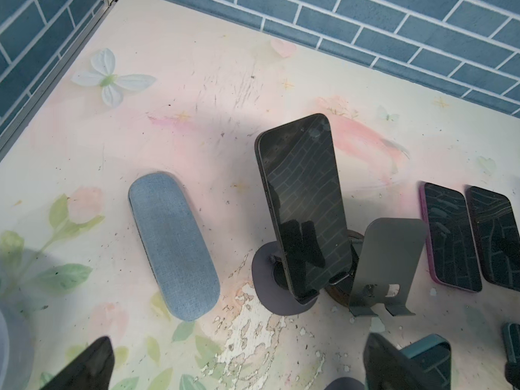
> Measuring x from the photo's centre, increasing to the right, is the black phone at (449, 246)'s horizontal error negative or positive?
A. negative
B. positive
B
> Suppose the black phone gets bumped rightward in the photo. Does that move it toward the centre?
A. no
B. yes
A
